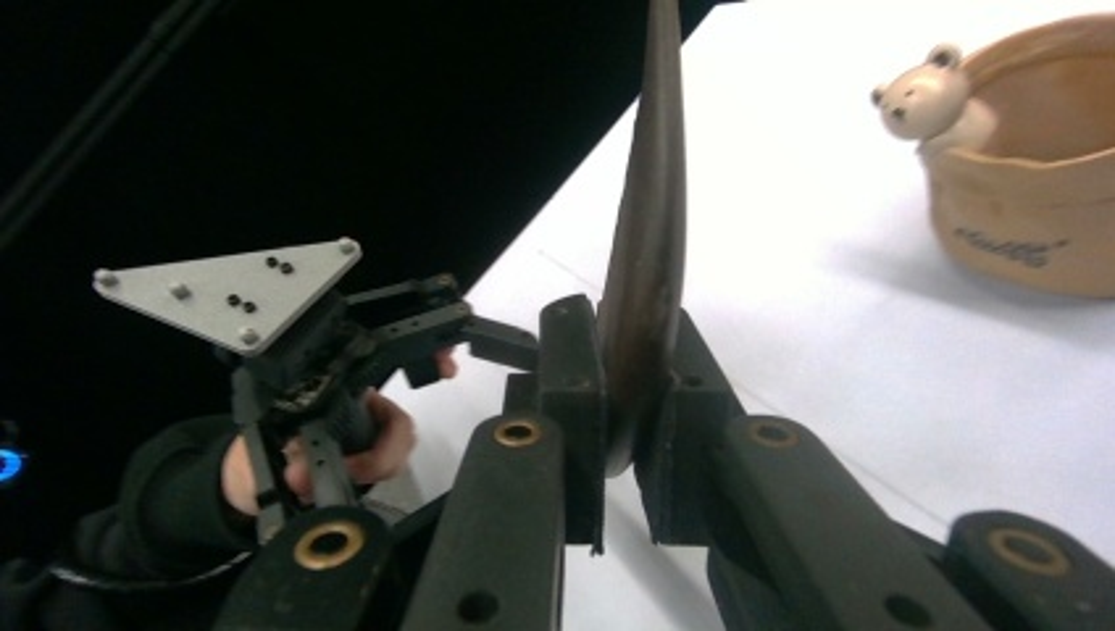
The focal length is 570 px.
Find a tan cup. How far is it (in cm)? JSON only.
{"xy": [1037, 198], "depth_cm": 18.7}
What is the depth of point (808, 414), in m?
0.265
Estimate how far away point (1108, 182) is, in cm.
17.2
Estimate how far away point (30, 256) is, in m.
0.906
